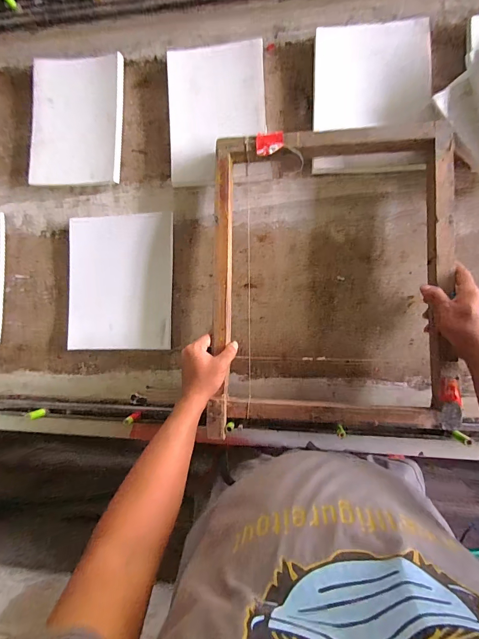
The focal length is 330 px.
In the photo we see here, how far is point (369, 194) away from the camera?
0.61m

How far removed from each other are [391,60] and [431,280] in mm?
398

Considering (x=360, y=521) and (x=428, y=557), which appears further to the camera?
(x=360, y=521)

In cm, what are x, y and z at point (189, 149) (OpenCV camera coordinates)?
(-9.8, -33.2, 64.3)

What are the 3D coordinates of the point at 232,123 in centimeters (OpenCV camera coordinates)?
(-1.3, -37.7, 63.2)

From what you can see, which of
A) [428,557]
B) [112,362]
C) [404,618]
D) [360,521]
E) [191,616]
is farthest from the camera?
[112,362]

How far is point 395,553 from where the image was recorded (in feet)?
0.97

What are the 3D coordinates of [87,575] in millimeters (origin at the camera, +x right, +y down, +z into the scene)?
(-158, 266, 343)

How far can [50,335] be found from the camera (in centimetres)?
67.7

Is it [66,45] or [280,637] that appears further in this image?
[66,45]

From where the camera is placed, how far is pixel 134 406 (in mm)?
648

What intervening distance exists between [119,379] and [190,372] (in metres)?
0.20

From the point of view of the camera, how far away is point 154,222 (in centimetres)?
64.9

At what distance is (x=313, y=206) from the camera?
628mm

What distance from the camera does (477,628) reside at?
22.3cm

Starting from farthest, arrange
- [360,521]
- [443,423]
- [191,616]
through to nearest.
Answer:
[443,423], [360,521], [191,616]

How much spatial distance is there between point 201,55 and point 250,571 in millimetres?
787

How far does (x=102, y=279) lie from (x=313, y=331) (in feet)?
1.41

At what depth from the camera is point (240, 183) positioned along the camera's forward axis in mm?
635

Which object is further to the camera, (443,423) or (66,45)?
(66,45)

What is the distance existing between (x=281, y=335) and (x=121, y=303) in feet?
1.06

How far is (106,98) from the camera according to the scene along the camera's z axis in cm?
67.5

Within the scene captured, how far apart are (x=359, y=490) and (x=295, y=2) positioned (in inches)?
33.54
